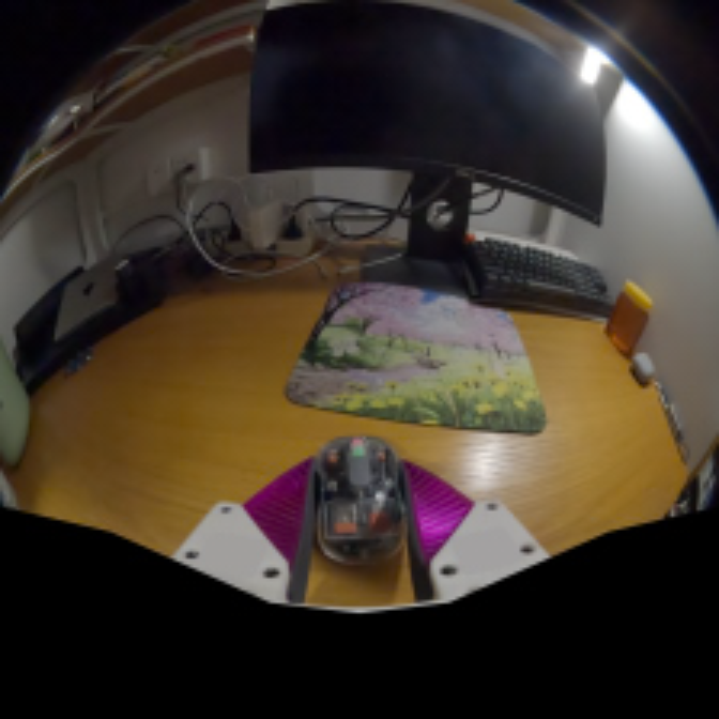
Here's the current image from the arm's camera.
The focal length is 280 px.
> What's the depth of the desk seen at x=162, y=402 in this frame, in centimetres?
Close to 24.0 cm.
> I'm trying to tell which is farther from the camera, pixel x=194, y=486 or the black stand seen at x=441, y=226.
The black stand seen at x=441, y=226 is farther.
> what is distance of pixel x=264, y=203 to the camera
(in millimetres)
It's about 432 mm away.
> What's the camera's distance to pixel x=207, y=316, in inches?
About 14.0 in.
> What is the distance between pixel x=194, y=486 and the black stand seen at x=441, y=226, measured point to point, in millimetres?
Around 500 mm, point to point.
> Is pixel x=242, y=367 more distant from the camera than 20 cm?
Yes.
